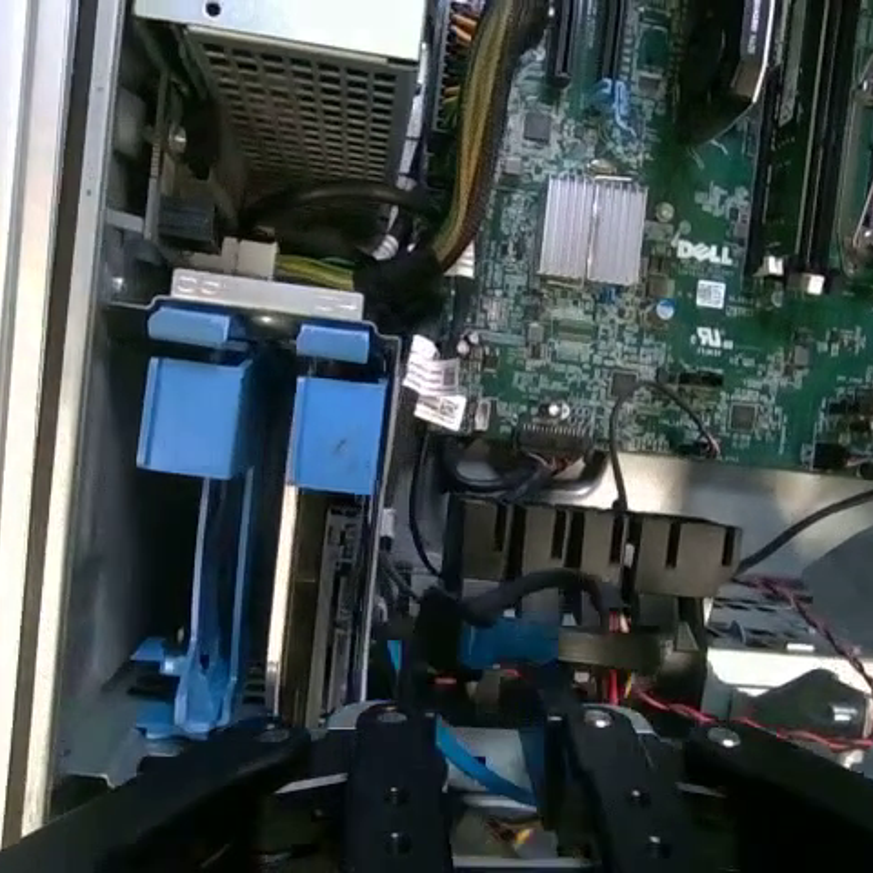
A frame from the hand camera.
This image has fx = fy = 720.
(1) Determine the 3D coordinates of the small silver heatsink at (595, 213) in the camera frame, defined as x right, y down, z forward, and express them in inches.
Solution: (2.8, -3.9, 12.0)
